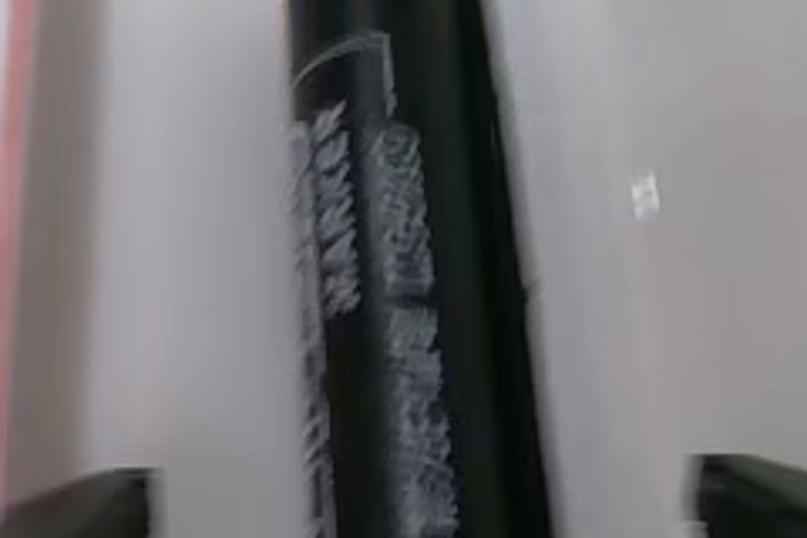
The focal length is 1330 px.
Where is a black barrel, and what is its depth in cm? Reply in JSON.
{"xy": [408, 506], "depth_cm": 11.0}
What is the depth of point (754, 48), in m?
0.120
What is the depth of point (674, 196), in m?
0.126
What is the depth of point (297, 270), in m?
0.129
